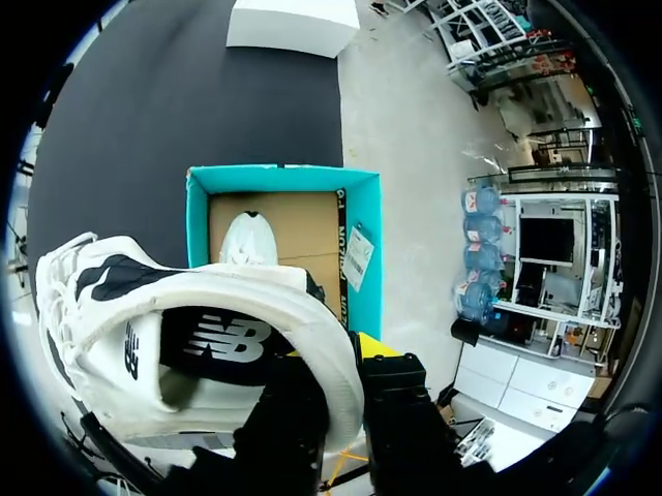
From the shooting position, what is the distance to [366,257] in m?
0.38

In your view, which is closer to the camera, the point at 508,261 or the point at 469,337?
the point at 469,337

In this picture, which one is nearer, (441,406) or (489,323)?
(489,323)

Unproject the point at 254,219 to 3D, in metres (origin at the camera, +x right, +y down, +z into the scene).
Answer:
(-0.152, -0.058, 0.336)

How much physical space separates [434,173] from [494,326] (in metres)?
1.86

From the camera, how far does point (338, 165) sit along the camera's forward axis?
468 millimetres

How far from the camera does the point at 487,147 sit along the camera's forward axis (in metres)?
2.39

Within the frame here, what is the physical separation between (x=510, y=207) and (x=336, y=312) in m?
2.62

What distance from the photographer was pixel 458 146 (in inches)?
77.24

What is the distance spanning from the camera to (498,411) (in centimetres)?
165.0

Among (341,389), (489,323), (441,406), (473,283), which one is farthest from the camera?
(441,406)

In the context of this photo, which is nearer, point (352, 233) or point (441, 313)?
point (352, 233)

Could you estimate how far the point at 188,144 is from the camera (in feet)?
0.99

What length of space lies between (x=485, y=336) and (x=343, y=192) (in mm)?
2678

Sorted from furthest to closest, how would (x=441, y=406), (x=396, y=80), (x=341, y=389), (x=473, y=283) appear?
(x=441, y=406)
(x=473, y=283)
(x=396, y=80)
(x=341, y=389)

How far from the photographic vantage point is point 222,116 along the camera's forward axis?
328mm

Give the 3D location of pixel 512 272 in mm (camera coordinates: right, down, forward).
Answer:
(2041, 221, 2102)

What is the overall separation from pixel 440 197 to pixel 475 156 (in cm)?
108.9

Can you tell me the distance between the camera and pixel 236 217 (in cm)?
36.7

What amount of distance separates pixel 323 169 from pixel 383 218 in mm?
1243

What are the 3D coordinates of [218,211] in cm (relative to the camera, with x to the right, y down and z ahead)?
(-23.7, -8.0, 34.9)

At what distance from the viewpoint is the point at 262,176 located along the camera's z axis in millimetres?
286

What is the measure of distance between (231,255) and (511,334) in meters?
2.73
